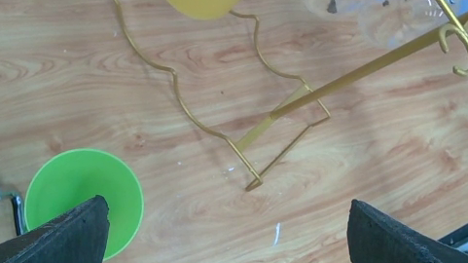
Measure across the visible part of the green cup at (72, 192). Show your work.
Real size ≈ 8.1 cm
Edges: (34, 178), (141, 220)
Apparent size = √((141 - 34)² + (220 - 178)²) = 115 px
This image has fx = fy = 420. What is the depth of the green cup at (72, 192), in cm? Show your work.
Depth = focal length × real size / apparent size = 420 × 8.1 / 115 = 29.6 cm
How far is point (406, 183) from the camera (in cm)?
68.2
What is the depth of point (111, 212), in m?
0.328
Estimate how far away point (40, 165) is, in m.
0.445
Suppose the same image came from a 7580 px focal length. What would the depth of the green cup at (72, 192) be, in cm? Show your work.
Depth = focal length × real size / apparent size = 7580 × 8.1 / 115 = 533.9 cm
